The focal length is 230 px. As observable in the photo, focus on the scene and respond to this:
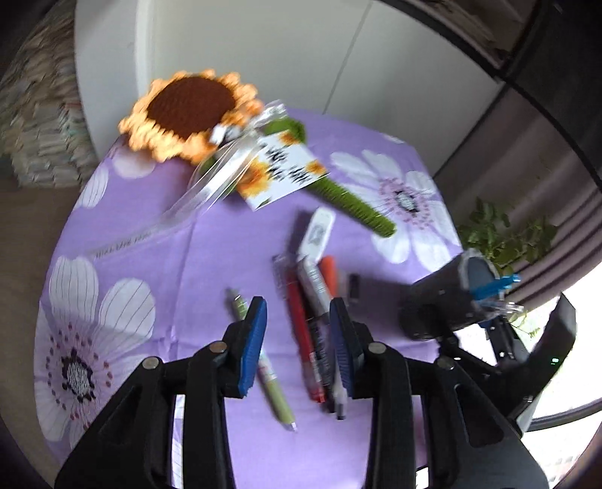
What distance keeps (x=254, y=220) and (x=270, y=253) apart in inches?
1.68

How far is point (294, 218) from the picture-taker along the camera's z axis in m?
0.261

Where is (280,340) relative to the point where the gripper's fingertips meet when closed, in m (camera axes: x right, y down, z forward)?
(-0.019, 0.047, 0.059)

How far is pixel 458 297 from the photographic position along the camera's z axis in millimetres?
157

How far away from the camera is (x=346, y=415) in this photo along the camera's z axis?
6.54 inches

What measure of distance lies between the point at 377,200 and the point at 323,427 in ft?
0.961

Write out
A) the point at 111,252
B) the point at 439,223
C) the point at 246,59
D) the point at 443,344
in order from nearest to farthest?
the point at 443,344
the point at 111,252
the point at 439,223
the point at 246,59

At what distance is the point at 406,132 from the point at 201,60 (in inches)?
26.52

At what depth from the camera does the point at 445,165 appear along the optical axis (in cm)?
80.3

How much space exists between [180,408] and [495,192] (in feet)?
3.108

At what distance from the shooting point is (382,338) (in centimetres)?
21.4

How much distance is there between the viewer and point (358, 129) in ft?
1.389

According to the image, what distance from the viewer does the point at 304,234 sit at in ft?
0.789

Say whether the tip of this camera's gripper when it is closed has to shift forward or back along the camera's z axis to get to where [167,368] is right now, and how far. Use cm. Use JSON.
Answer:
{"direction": "back", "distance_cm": 6.4}

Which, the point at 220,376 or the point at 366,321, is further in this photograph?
the point at 366,321

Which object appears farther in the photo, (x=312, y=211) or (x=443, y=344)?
(x=312, y=211)

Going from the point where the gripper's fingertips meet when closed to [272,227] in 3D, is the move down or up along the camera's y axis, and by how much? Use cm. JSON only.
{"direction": "up", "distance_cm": 5.4}

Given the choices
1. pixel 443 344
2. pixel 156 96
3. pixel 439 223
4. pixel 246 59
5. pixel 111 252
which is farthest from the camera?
pixel 246 59

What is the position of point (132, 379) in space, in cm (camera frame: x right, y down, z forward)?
(-5.7, 4.5, 5.2)

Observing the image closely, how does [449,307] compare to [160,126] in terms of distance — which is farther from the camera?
[160,126]

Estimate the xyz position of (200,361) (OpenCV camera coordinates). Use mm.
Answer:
(-34, 39, 66)

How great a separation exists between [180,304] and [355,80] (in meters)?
0.657

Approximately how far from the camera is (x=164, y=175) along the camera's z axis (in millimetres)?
242

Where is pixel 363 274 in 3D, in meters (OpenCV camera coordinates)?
(0.067, 0.031, 0.248)

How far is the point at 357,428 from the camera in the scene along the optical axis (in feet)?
0.527

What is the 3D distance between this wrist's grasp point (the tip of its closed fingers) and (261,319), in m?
0.034

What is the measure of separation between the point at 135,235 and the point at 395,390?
25.0 centimetres
